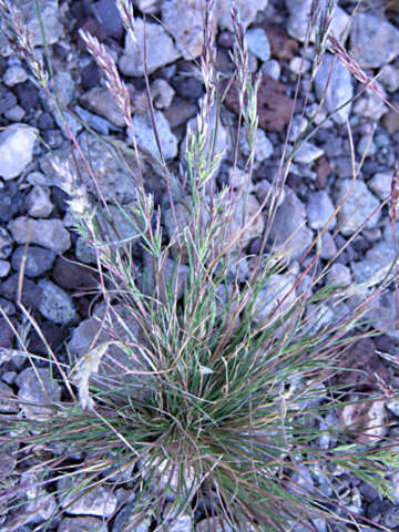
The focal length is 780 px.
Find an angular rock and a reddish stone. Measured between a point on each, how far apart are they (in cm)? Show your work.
Angular rock: pixel (335, 88), depth ≈ 38.3 cm
Reddish stone: pixel (265, 103), depth ≈ 37.4 cm
Offset across the image ≈ 3.7 cm
Depth offset = 38.3 − 37.4 = 0.9 cm
Distance = √(offset across the image² + depth offset²) = √(3.7² + 0.9²) = 3.8 cm
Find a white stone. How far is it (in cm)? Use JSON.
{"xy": [41, 233], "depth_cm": 33.0}
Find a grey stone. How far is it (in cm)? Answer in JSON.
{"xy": [290, 226], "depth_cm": 35.5}
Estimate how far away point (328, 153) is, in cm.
38.0
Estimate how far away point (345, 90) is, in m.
0.38
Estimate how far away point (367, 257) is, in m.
0.37
